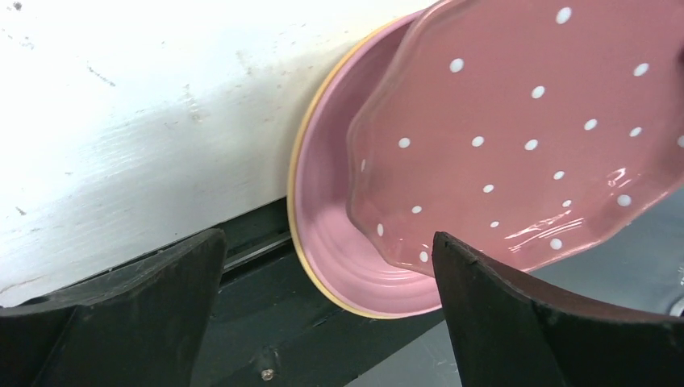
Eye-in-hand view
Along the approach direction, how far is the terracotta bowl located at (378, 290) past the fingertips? Approximately 20 millimeters.
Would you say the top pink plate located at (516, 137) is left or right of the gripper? Confirmed: right.
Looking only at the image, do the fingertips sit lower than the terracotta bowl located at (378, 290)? No.
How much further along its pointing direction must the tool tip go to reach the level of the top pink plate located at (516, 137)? 59 millimeters.
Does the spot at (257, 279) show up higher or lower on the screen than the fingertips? In the picture, the spot at (257, 279) appears lower than the fingertips.
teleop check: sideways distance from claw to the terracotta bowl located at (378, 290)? Approximately 31 millimeters right.
